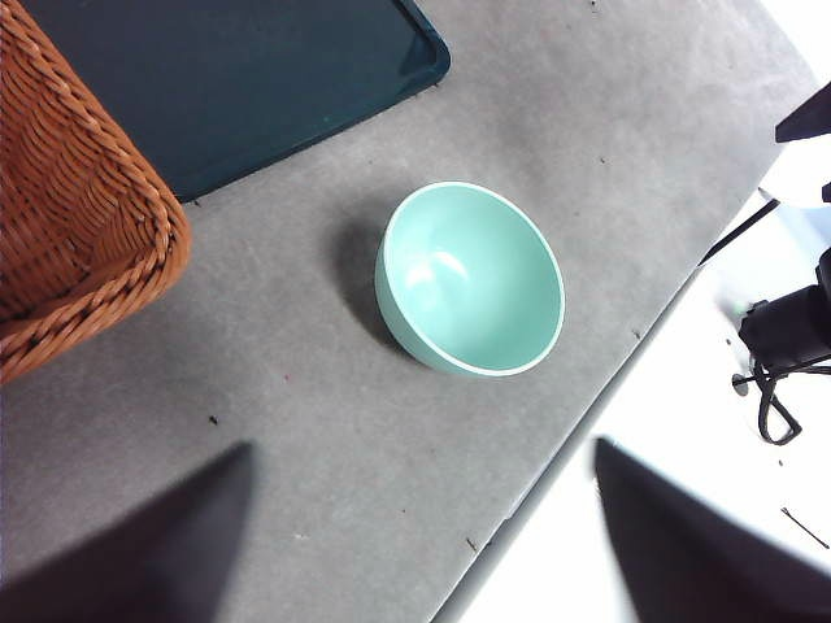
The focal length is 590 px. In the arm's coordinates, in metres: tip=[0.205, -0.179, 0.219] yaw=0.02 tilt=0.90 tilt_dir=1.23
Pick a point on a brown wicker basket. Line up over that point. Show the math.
Brown wicker basket: at (94, 230)
Where the gripper would land: (261, 544)
Gap right in the picture ≈ -0.099 m
Gap up in the picture ≈ 0.131 m
Picture right, in the arm's axes = (cos(yaw), sin(yaw)) = (cos(0.02), sin(0.02)) = (1.000, 0.020)
Picture up, in the arm's axes = (-sin(yaw), cos(yaw)) = (-0.020, 1.000)
Move = gap right × picture right + gap up × picture up = -0.099 × (1.000, 0.020) + 0.131 × (-0.020, 1.000) = (-0.102, 0.129) m
Goal = tip + move = (0.205, -0.179) + (-0.102, 0.129) = (0.103, -0.050) m
Length of the move = √((-0.102)² + 0.129²) = 0.164 m
Already lined up (within 0.02 m)? 0.164 ≥ 0.02, so no
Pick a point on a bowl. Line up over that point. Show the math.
Bowl: at (469, 282)
Where the gripper would land: (261, 544)
Gap right in the picture ≈ 0.114 m
Gap up in the picture ≈ 0.165 m
Picture right, in the arm's axes = (cos(yaw), sin(yaw)) = (cos(0.02), sin(0.02)) = (1.000, 0.020)
Picture up, in the arm's axes = (-sin(yaw), cos(yaw)) = (-0.020, 1.000)
Move = gap right × picture right + gap up × picture up = 0.114 × (1.000, 0.020) + 0.165 × (-0.020, 1.000) = (0.111, 0.167) m
Goal = tip + move = (0.205, -0.179) + (0.111, 0.167) = (0.316, -0.012) m
Length of the move = √(0.111² + 0.167²) = 0.201 m
Already lined up (within 0.02 m)? 0.201 ≥ 0.02, so no
